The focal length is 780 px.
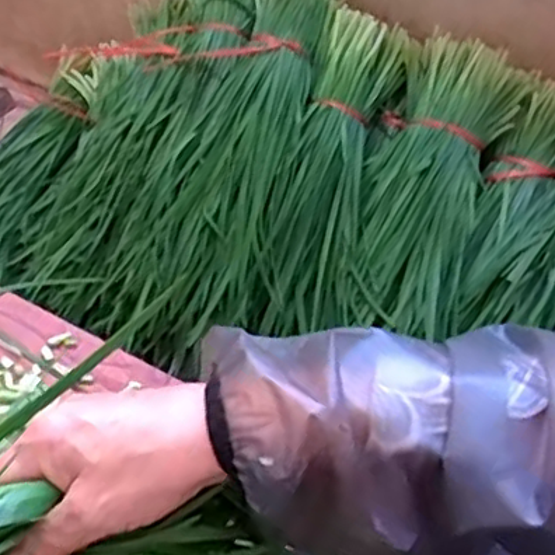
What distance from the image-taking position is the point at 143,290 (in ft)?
3.11

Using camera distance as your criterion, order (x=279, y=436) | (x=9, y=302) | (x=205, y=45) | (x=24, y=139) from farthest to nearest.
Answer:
(x=24, y=139) > (x=205, y=45) > (x=9, y=302) > (x=279, y=436)

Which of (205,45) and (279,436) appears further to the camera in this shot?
(205,45)

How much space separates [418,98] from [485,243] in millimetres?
219

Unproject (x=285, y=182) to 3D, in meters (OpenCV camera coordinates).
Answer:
(0.010, -0.115, 0.942)

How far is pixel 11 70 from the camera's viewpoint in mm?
1577

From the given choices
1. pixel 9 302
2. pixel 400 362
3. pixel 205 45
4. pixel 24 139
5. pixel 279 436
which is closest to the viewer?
pixel 279 436

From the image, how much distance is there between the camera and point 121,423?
0.36m

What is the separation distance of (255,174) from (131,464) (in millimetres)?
613

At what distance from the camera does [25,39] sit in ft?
4.94

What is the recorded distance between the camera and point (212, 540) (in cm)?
39.3

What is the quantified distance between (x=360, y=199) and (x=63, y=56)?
0.66 metres

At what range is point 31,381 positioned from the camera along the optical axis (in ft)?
2.27

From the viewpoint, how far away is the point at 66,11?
4.580 feet

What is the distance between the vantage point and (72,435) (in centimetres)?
36.5

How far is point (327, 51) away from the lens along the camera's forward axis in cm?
98.7

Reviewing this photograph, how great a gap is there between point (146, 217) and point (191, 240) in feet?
0.25

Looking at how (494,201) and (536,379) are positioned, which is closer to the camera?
(536,379)

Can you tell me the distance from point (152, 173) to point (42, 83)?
27.95 inches

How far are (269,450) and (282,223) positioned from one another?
23.77 inches

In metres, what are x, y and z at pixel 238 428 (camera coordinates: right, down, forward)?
(-0.016, 0.064, 0.349)

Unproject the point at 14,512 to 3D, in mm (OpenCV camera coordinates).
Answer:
(-113, 100, 360)

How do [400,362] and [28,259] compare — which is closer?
[400,362]
